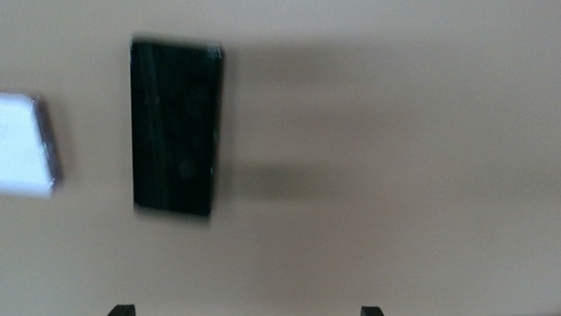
(1) Picture this frame reflected across its vertical center line. On which side of the white-lavender phone near (5, 141), left or right, does the slim phone near (177, 128) land?
Solution: Left.
(2) To measure how far the slim phone near (177, 128) is from the gripper, holding the tape's zero end at the slim phone near (177, 128), which way would the tape run as seen from the camera, left or right?
Solution: Right.
(3) To separate the white-lavender phone near (5, 141) from the gripper, is it good advice to move the white-lavender phone near (5, 141) toward the camera image's right?
Solution: No.
